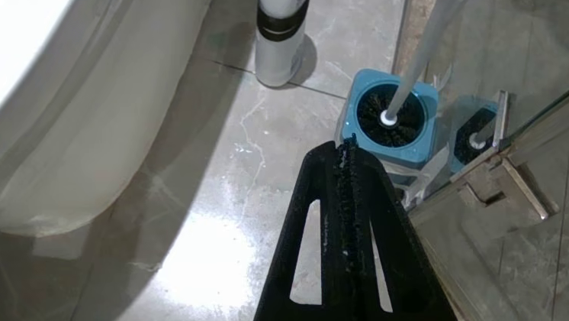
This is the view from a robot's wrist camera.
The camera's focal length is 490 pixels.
### distance camera the tiled floor at [197, 267]
I need it in cm. Digits only.
64.0

### farther from camera: pixel [344, 34] than pixel [541, 239]?
Yes.

### Next: pixel [361, 12] or pixel [439, 99], which is closer to the camera?
pixel [439, 99]

### How far is pixel [56, 312] from where the picture was taken? I need it in cm. Digits only.
61.2

### What's the distance to pixel [490, 49] from the camera position? I need it in cm. Digits only.
75.1

